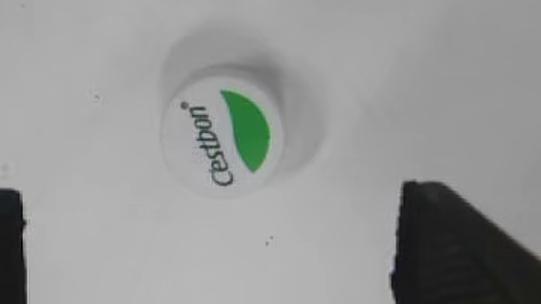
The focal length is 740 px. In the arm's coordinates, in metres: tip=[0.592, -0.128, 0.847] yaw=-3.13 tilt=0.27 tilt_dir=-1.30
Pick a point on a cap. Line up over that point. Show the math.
Cap: at (224, 129)
Going straight down, the gripper lands at: (224, 156)
Error right in the image: about 0.000 m
Error up in the image: about 0.006 m
Image right, in the arm's axes = (cos(yaw), sin(yaw)) = (cos(-3.13), sin(-3.13)) = (-1.000, -0.012)
Image up, in the arm's axes = (-sin(yaw), cos(yaw)) = (0.012, -1.000)
Move = error right * image right + error up * image up = 0.000 * (-1.000, -0.012) + 0.006 * (0.012, -1.000) = (0.000, -0.006) m
New position = tip + move = (0.592, -0.128) + (0.000, -0.006) = (0.592, -0.134) m
Length of the move = sqrt(0.000^2 + (-0.006)^2) = 0.006 m
Lined up already (within 0.02 m)? 0.006 < 0.02, so yes
